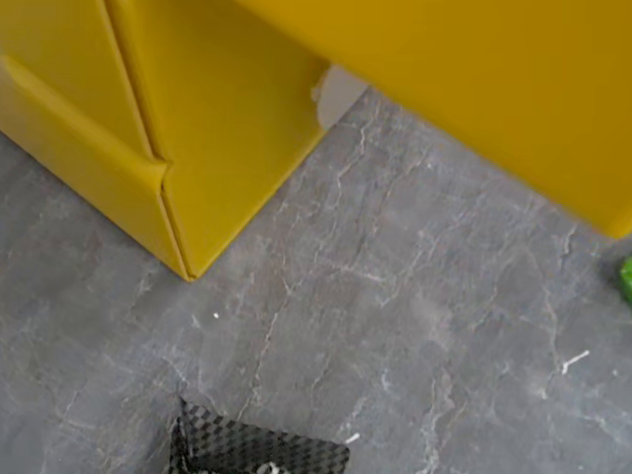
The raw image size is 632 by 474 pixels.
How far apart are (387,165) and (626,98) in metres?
0.211

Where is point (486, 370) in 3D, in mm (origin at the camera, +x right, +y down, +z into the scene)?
(65, 50, 248)

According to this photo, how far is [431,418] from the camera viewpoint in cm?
23.8

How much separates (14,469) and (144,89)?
0.149 meters

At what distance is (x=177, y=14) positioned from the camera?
0.155 meters

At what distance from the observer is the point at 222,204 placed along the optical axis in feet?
0.789

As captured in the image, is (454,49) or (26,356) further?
(26,356)

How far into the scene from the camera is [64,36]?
6.40 inches

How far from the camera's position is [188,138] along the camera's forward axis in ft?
0.632

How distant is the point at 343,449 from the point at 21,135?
18.2 centimetres

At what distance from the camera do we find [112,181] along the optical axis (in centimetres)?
21.9

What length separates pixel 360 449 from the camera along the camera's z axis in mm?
232

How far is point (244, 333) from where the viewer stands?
250 mm

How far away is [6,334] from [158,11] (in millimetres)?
159

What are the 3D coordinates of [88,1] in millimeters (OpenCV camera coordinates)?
(-52, -49, 140)

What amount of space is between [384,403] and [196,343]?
7.8 centimetres

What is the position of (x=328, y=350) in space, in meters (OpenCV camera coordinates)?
(0.004, 0.044, 0.249)

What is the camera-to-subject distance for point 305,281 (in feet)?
0.861

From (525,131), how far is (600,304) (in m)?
0.193

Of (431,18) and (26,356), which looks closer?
(431,18)
